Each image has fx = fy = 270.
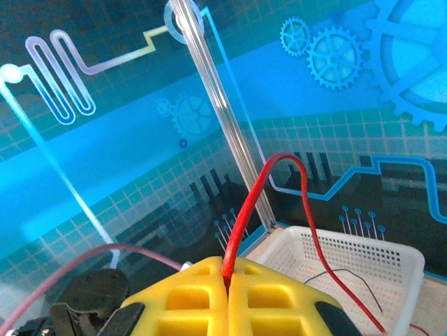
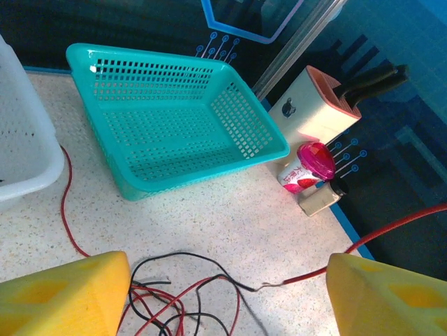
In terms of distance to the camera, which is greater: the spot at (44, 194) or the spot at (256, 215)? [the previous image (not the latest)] spot at (256, 215)
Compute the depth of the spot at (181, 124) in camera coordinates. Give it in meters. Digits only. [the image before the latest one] 0.833
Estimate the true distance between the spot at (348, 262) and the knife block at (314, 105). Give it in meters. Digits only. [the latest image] 0.513
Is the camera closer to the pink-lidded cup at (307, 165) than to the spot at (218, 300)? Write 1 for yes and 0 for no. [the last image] 0
